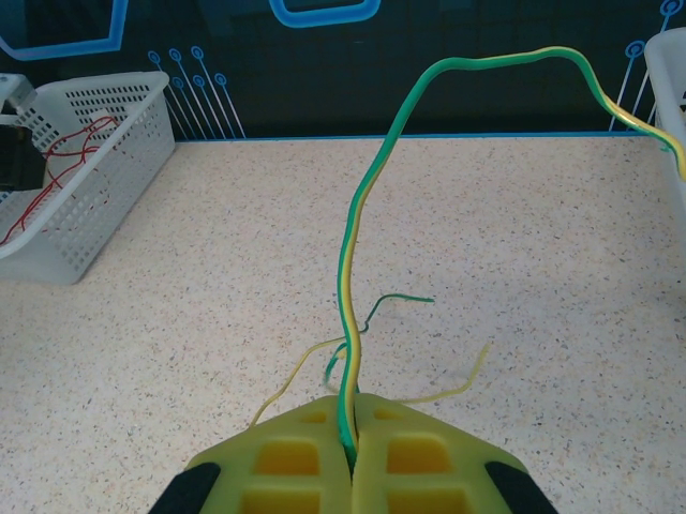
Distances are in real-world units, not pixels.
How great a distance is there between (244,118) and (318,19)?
198 mm

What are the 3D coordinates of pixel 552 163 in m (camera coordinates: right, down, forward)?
(0.234, -0.110, 0.468)

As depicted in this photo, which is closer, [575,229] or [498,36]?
[575,229]

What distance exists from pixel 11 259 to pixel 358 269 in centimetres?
34.3

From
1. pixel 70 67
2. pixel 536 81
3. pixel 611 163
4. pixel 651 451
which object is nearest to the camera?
pixel 651 451

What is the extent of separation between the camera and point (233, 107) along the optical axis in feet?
2.025

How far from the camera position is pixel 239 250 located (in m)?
0.484

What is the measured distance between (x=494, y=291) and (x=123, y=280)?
41.2 cm

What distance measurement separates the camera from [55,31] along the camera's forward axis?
0.593 m

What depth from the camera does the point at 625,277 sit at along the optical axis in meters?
0.363

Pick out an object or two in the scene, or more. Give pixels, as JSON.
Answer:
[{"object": "yellow-green cable", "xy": [348, 240]}]

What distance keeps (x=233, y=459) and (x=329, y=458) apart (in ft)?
0.049

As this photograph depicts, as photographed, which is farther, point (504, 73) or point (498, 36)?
point (504, 73)

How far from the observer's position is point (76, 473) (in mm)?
354

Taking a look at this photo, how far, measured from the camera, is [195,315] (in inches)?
17.20

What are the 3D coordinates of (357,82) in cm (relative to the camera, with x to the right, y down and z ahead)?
(1.7, -22.9, 53.7)

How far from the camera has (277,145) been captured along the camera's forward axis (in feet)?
1.979

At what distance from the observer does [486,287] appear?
386 millimetres
